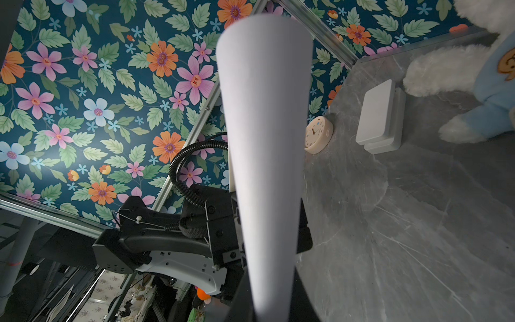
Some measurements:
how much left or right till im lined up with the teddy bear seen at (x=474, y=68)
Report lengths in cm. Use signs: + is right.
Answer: 30.2
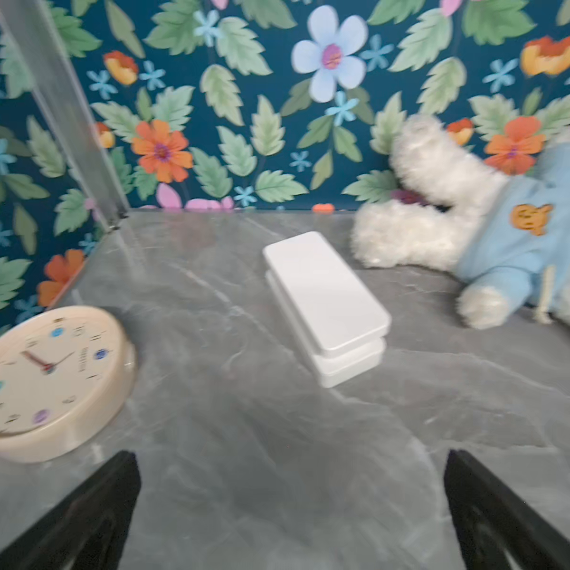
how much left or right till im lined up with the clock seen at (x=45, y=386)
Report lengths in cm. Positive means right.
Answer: -20.7
